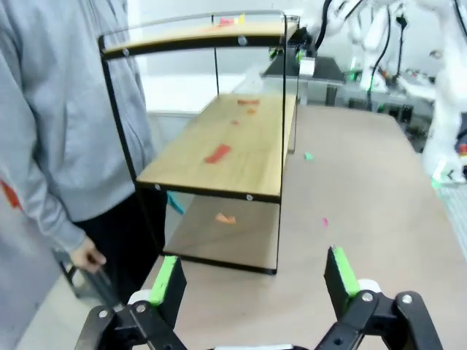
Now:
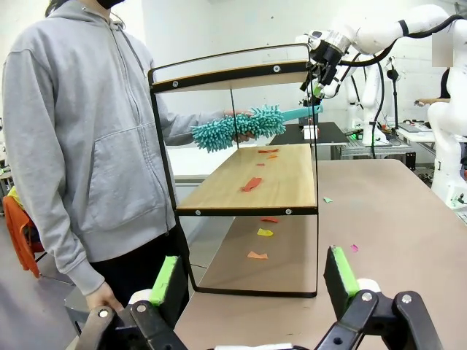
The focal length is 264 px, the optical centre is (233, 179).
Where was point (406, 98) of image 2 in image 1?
[413, 47]
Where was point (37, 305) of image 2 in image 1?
[27, 242]
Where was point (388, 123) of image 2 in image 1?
[389, 70]
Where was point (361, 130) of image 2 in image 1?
[360, 72]
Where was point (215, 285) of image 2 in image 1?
[180, 249]
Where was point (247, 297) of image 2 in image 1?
[209, 267]
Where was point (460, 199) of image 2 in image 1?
[449, 174]
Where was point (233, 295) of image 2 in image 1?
[195, 263]
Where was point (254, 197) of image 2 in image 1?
[217, 173]
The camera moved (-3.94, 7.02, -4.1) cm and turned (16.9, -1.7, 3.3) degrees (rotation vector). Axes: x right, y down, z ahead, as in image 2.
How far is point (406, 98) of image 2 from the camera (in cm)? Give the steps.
Match in image 1: (413, 47)
Lens distortion: too large to triangulate
Estimated depth ≈ 293.9 cm
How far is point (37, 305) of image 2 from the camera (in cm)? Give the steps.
Match in image 1: (27, 242)
Lens distortion: too large to triangulate
Estimated depth ≈ 141.7 cm
